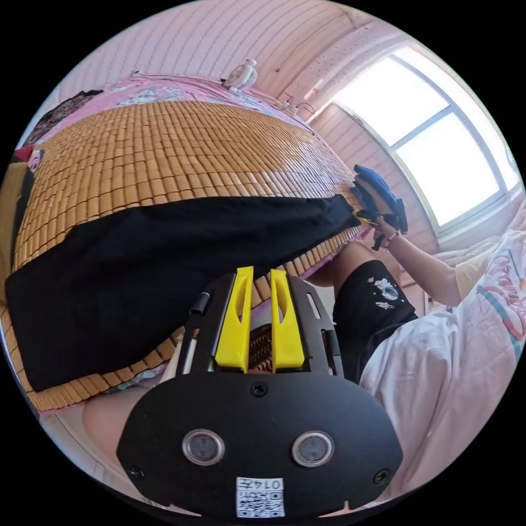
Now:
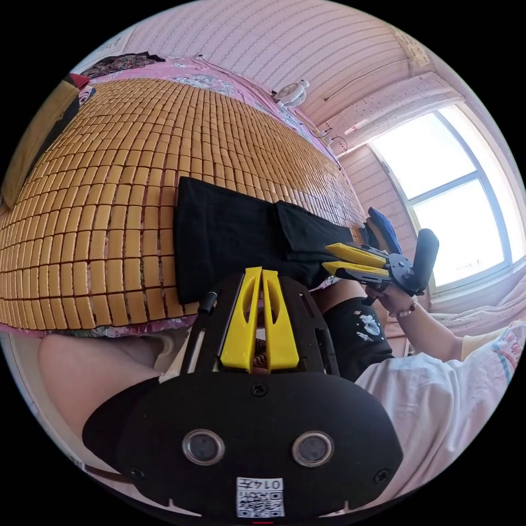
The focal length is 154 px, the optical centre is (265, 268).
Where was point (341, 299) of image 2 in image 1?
[351, 267]
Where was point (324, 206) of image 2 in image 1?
[309, 178]
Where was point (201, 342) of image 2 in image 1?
on the gripper
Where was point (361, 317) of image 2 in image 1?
[376, 284]
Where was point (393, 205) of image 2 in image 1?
[377, 155]
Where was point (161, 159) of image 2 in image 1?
[133, 192]
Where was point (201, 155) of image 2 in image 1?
[171, 171]
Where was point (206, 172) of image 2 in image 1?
[182, 188]
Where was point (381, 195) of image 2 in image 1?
[362, 149]
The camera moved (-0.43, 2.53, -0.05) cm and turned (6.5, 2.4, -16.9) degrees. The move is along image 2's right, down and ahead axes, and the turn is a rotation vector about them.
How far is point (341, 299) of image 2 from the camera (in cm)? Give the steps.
Match in image 1: (351, 267)
Lens distortion: too large to triangulate
Depth ≈ 43.0 cm
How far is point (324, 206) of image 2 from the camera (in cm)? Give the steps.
Match in image 1: (309, 178)
Lens distortion: too large to triangulate
Depth ≈ 55.1 cm
